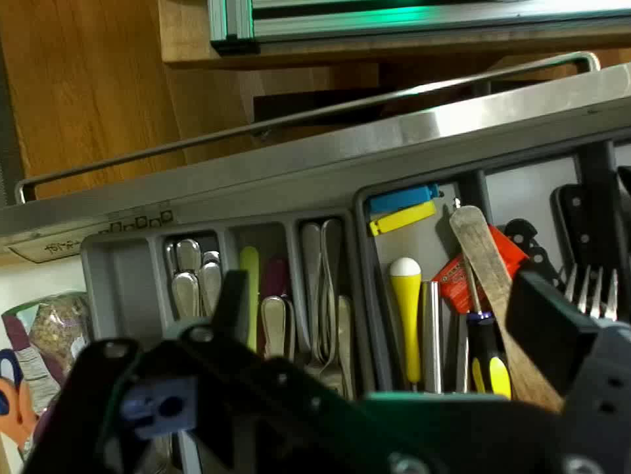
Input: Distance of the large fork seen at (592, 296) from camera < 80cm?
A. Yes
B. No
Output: A
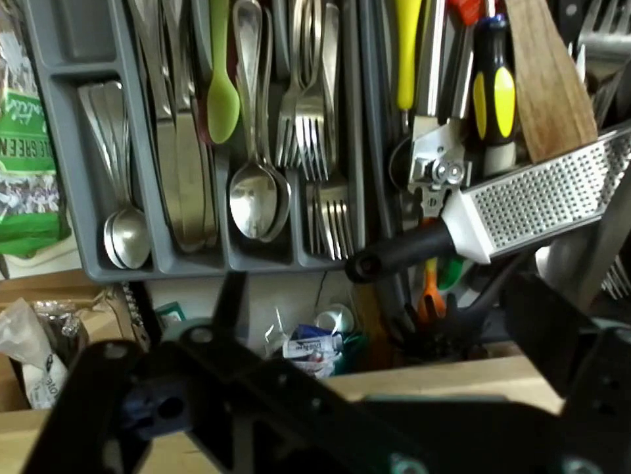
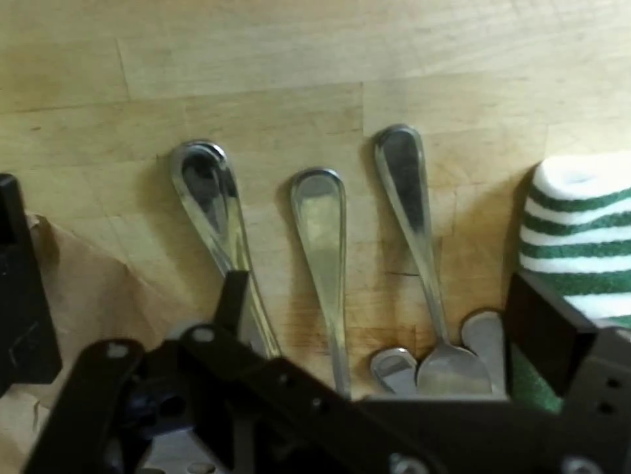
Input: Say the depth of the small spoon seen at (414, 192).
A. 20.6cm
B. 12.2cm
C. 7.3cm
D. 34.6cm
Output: A
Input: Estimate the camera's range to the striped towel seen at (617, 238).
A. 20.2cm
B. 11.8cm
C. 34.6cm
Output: A
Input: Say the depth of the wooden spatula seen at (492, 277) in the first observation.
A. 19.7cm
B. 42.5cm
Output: B
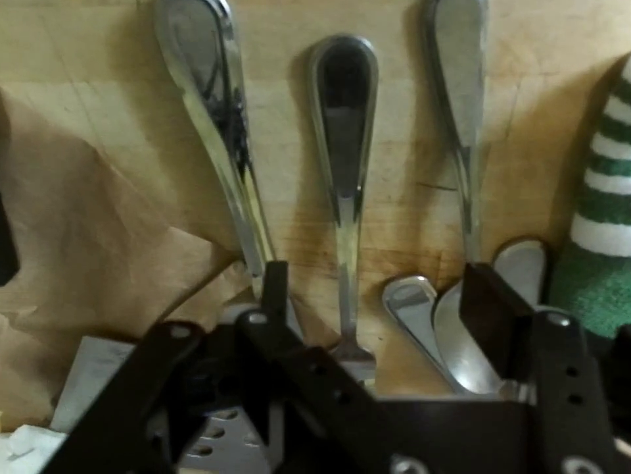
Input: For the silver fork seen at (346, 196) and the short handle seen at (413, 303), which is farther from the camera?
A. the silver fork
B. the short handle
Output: B
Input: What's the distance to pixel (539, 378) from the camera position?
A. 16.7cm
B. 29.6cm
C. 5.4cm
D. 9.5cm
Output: D
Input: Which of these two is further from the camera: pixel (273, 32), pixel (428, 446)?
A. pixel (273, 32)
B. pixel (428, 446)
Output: A
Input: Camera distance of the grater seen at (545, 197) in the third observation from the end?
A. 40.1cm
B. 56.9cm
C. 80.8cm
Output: A
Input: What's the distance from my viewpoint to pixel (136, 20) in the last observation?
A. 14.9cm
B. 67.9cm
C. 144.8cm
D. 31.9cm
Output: A
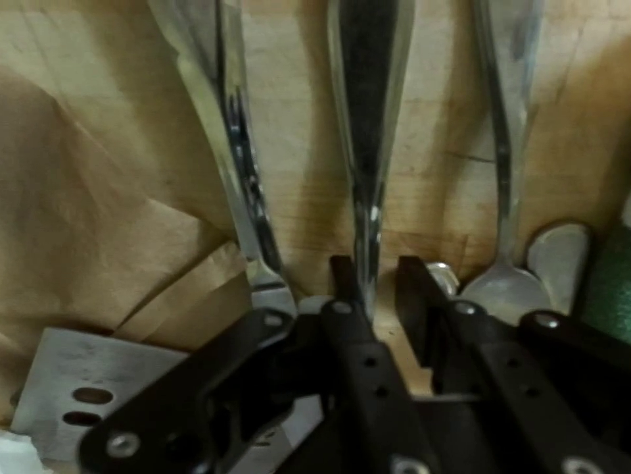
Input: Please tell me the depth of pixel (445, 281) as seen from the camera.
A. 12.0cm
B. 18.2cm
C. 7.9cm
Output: B
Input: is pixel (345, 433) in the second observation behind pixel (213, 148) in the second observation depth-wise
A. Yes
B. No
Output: B
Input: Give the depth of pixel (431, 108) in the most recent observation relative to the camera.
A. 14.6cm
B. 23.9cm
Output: A
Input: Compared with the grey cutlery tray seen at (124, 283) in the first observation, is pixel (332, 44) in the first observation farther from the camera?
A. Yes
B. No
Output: B
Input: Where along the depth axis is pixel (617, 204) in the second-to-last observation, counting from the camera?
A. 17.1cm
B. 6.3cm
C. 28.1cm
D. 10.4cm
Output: A
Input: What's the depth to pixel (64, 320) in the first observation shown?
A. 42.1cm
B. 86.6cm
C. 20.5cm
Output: A
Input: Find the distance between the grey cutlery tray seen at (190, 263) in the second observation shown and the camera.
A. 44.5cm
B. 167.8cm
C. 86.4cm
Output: A
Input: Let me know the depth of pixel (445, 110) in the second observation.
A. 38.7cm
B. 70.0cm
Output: A
